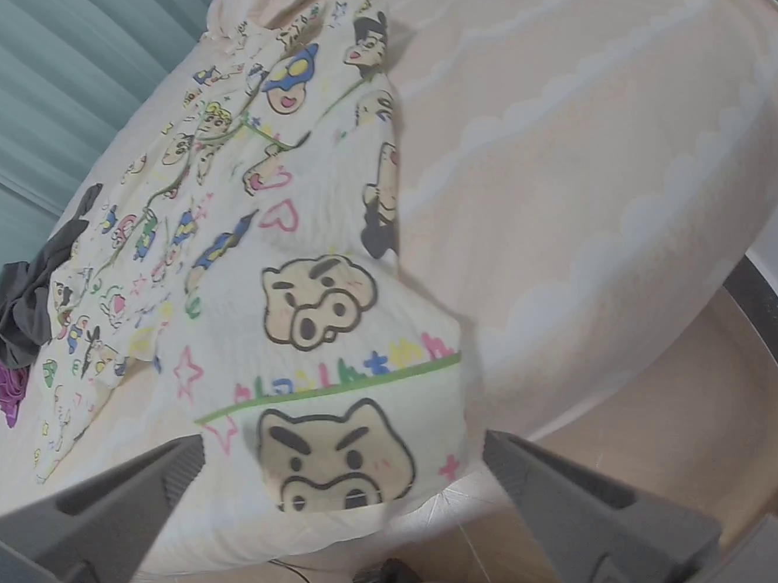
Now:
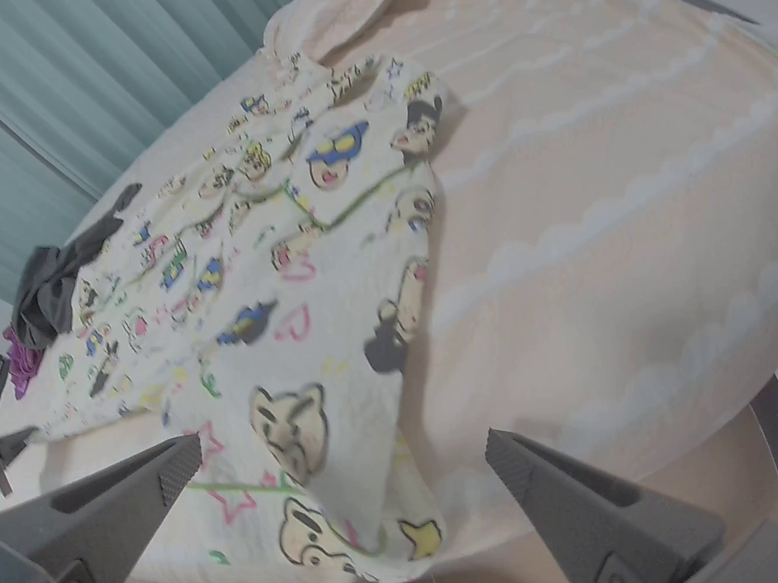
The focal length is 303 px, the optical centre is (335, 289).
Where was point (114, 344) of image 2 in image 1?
[95, 330]
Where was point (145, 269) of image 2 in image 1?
[116, 250]
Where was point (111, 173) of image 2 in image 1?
[70, 186]
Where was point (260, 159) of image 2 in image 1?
[220, 117]
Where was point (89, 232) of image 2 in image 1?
[56, 239]
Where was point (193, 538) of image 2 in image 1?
[204, 495]
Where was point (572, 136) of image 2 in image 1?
[519, 34]
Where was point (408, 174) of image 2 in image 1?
[366, 85]
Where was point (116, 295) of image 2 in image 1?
[91, 284]
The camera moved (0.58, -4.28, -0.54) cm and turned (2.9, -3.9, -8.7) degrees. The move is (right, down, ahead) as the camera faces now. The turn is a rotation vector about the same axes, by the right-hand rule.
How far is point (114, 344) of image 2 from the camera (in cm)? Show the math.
In image 1: (95, 330)
Lens distortion: too large to triangulate
Depth ≈ 29.8 cm
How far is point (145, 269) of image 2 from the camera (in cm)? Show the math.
In image 1: (116, 250)
Lens distortion: too large to triangulate
Depth ≈ 33.6 cm
